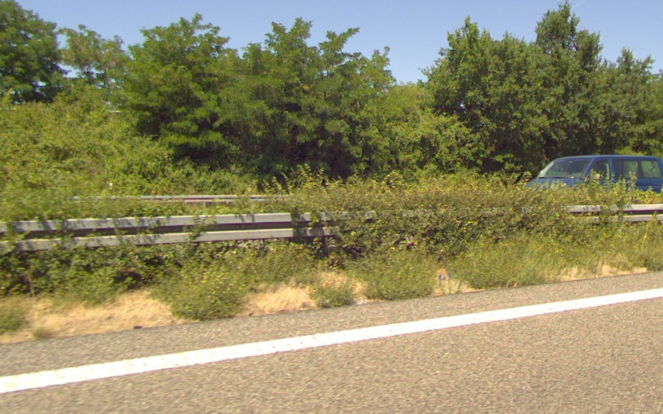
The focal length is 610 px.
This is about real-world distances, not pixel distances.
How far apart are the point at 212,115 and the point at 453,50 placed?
16.6 meters

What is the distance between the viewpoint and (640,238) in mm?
9803

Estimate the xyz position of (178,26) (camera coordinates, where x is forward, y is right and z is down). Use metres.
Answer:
(33.27, -8.34, -9.52)

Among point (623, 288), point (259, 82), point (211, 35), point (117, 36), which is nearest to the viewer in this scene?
point (623, 288)

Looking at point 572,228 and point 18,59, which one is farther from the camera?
point 18,59

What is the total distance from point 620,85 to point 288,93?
107 feet

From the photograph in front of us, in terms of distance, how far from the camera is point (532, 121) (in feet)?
129

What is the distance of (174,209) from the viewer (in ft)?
24.1

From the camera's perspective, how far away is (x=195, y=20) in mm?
32978

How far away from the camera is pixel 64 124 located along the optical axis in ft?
106

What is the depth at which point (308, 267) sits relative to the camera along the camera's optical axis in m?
7.44

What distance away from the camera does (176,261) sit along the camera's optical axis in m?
7.16

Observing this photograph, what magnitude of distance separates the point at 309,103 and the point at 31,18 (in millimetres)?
21191

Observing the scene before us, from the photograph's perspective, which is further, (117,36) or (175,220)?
(117,36)

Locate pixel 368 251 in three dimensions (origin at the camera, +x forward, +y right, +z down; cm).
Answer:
(808, 50, 55)

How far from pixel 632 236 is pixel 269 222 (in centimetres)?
662

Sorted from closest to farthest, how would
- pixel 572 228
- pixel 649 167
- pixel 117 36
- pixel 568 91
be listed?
pixel 572 228
pixel 649 167
pixel 568 91
pixel 117 36

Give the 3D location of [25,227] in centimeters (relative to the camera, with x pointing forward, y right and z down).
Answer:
(652, -315, 19)

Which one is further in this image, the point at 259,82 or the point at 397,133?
the point at 397,133

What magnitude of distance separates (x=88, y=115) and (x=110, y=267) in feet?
94.7

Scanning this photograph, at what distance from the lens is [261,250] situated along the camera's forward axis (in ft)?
24.9

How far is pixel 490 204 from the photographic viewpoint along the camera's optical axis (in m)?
9.28

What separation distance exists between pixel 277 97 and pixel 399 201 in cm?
2463
